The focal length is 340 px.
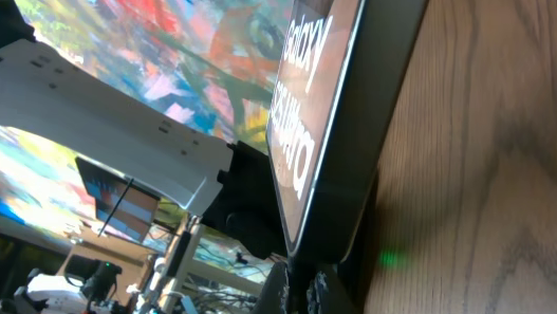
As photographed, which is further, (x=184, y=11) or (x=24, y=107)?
(x=184, y=11)

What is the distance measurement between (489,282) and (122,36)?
1.103 meters

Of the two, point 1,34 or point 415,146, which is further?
point 415,146

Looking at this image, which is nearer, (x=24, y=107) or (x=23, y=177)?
(x=24, y=107)

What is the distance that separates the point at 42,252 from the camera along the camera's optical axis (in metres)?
4.183

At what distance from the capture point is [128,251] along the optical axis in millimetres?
3575

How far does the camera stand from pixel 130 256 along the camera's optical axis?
358.4cm

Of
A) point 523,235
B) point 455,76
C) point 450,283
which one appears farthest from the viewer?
point 455,76

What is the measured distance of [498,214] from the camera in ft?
0.764

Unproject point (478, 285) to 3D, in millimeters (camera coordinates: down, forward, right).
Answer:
(87, 224, 135)

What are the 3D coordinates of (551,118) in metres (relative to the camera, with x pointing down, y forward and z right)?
(-0.026, 0.227, 0.188)

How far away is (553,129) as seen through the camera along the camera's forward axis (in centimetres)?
22.2

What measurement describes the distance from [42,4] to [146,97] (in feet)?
1.286

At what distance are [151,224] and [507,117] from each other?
81.42 inches

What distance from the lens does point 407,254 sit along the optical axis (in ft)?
0.981

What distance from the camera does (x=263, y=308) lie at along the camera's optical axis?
70 millimetres

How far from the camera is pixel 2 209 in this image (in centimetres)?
359.6

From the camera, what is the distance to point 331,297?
2.85 inches

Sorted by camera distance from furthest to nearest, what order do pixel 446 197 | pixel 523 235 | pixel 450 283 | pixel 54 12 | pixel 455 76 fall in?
pixel 54 12 > pixel 455 76 > pixel 446 197 > pixel 450 283 > pixel 523 235

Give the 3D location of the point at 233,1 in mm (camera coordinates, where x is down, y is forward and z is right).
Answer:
(-373, 830, -108)

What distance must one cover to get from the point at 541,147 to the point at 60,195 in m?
3.049

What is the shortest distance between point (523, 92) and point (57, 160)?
93.96 inches

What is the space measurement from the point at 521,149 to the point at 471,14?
0.200 m
